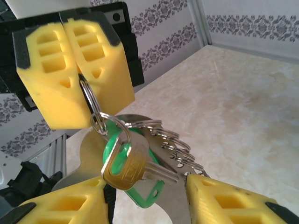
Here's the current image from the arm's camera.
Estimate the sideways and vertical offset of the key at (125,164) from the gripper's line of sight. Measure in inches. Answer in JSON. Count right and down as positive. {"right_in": -0.4, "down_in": -0.7}
